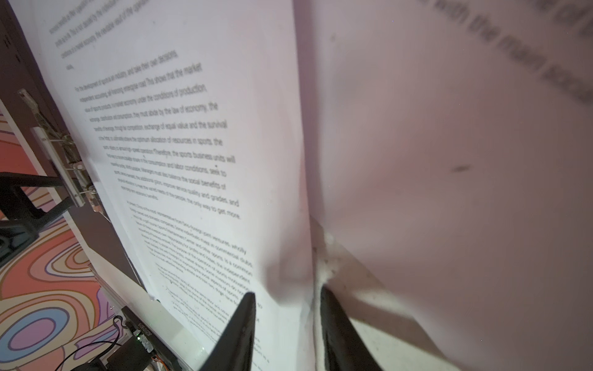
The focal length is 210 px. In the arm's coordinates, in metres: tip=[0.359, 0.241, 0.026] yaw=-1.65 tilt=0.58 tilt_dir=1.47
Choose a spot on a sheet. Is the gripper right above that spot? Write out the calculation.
Sheet: at (289, 273)
Going straight down, the gripper lands at: (291, 291)
Error right in the image ≈ -0.002 m
Error up in the image ≈ 0.011 m
Image right, in the arm's axes = (cos(yaw), sin(yaw)) = (cos(-1.65), sin(-1.65)) = (-0.079, -0.997)
Image up, in the arm's axes = (-sin(yaw), cos(yaw)) = (0.997, -0.079)
Move = error right × image right + error up × image up = -0.002 × (-0.079, -0.997) + 0.011 × (0.997, -0.079) = (0.011, 0.001) m
New position = tip + move = (0.359, 0.241) + (0.011, 0.001) = (0.370, 0.242) m
Distance to move = √(0.011² + 0.001²) = 0.011 m
Lined up (within 0.02 m)? 0.011 < 0.02, so yes
